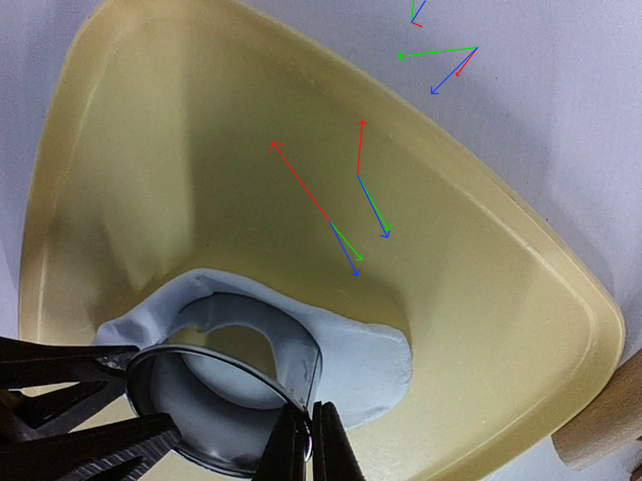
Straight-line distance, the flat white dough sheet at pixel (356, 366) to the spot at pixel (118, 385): 0.090 m.
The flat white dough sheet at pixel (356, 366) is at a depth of 0.109 m.
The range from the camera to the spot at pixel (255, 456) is 0.105 m.
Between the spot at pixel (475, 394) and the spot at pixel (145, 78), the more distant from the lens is the spot at pixel (475, 394).
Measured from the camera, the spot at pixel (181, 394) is 0.112 m away.
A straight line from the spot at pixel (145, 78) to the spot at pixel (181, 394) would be 0.109 m long.
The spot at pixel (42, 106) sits 0.100 m from the camera.
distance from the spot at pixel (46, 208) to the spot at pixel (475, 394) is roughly 0.185 m
